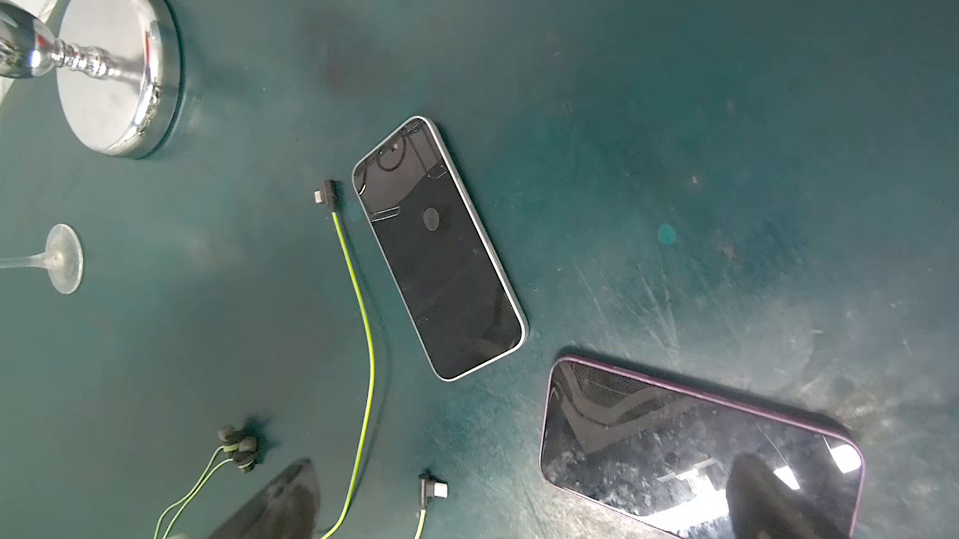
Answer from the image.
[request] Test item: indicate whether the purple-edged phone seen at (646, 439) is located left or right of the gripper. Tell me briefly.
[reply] Right for the purple-edged phone seen at (646, 439).
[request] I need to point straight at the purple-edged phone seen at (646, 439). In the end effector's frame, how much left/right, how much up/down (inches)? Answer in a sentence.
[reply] The gripper should go 2.7 in to the right and 4.0 in down.
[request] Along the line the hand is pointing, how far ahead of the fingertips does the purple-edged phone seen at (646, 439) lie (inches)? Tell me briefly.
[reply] The purple-edged phone seen at (646, 439): 3.8 in.
